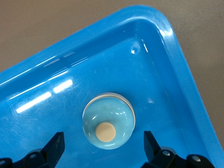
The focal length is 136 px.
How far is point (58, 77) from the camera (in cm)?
17.4
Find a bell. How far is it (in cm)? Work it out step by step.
Pixel: (109, 121)
Edges: (107, 92), (110, 149)
Size in pixels = sqrt((110 - 107)**2 + (149 - 92)**2) = 57 px
True size ~ 6.2 cm
Depth = focal length * true size / size in pixels = 136 * 6.2 / 57 = 14.8 cm
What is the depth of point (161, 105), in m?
0.168
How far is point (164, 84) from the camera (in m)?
0.161
